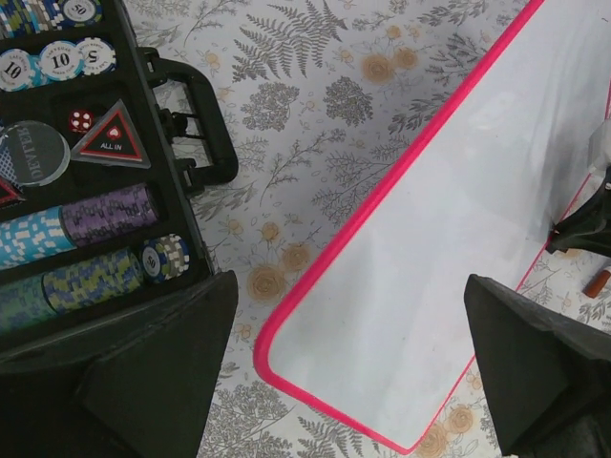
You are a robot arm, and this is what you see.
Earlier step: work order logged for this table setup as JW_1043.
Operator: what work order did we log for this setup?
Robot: The work order logged was JW_1043.
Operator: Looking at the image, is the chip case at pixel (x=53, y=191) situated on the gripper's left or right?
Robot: left
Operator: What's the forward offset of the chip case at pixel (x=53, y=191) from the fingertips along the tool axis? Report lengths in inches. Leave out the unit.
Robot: 6.9
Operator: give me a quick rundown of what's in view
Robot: An open black case holding poker chips, dice and a triangular marker sits on the left, on a surface with a plant and flower print. A flat panel with a contrasting rim lies at an angle on the right. Two dark gripper fingers reach in from the bottom, and a dark object is partly visible at the right edge.
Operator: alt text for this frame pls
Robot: Wrist-camera view of an open poker set beside a rimmed panel on a botanical-print surface.
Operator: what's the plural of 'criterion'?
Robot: The plural of 'criterion' is 'criteria'.
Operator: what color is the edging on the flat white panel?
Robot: The edging is bright pink.
